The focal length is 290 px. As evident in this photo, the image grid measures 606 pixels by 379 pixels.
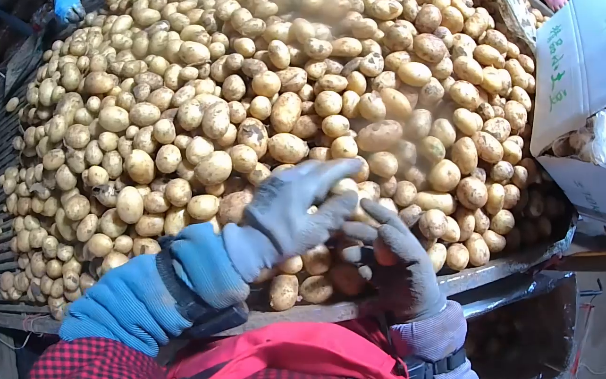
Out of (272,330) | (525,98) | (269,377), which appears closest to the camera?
(272,330)

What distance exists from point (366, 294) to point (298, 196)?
0.706ft

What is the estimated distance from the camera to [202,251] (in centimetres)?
25.0

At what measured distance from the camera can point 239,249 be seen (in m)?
0.28

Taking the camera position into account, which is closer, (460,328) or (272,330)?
(272,330)

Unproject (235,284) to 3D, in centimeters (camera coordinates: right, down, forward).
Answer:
(-6.3, 8.9, 25.8)

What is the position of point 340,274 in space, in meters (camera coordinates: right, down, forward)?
(0.059, 0.125, 0.420)

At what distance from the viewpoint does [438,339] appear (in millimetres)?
298

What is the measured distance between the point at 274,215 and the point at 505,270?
410mm

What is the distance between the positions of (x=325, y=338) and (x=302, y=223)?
0.12 m

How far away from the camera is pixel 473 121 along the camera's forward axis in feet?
1.36

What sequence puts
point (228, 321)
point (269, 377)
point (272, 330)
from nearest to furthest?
point (272, 330) → point (228, 321) → point (269, 377)

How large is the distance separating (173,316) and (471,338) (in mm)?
713

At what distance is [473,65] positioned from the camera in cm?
42.0

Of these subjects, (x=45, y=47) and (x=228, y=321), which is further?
(x=45, y=47)

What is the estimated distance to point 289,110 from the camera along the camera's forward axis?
1.479 ft

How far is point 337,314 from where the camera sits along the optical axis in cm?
38.6

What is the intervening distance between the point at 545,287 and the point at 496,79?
15.35 inches

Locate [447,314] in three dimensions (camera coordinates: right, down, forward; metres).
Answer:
(0.188, 0.150, 0.311)

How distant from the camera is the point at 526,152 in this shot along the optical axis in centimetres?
43.2

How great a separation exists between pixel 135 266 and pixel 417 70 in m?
0.48

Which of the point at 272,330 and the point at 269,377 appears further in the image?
the point at 269,377

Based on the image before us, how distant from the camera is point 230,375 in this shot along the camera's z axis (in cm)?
16.5
